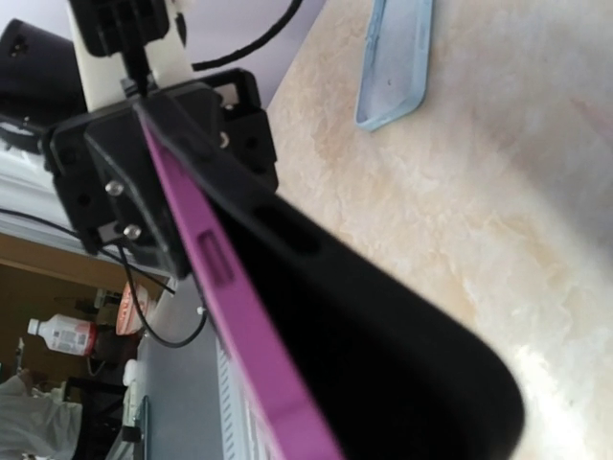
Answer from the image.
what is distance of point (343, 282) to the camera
2.9 in
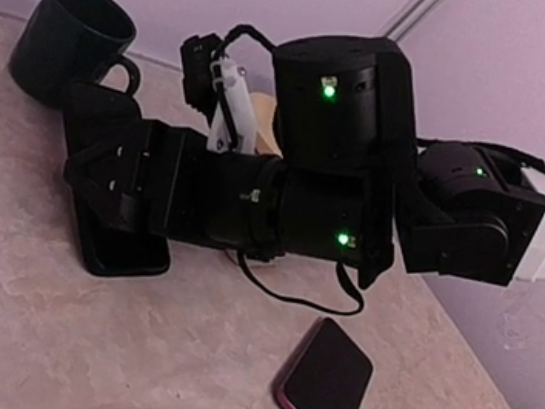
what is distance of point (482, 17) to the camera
33.3 in
